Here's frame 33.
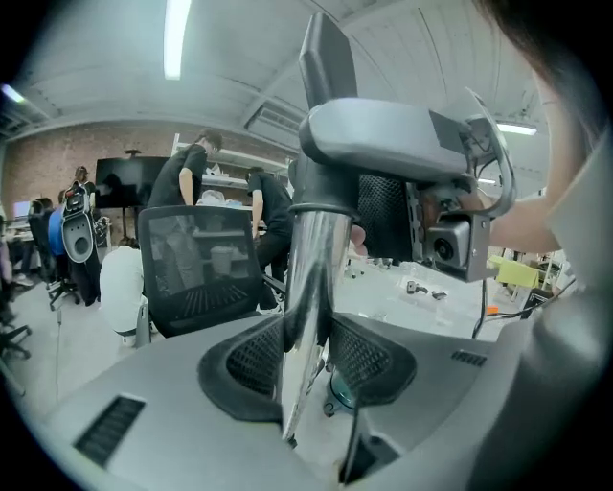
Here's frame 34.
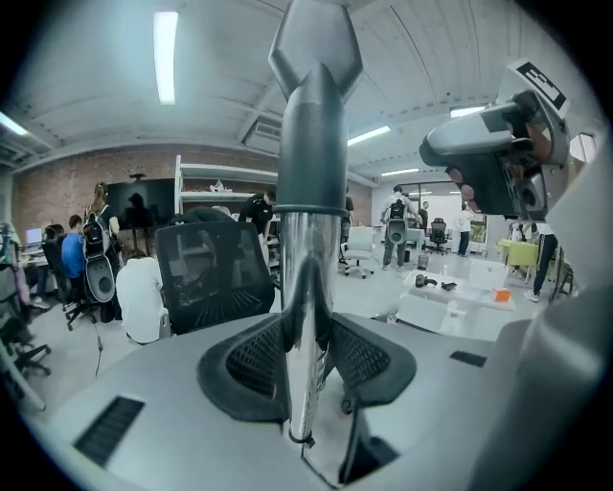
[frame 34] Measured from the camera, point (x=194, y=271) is 53 centimetres away.
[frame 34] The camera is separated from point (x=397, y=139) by 273 centimetres.
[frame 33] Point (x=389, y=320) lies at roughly 125 centimetres from the camera.
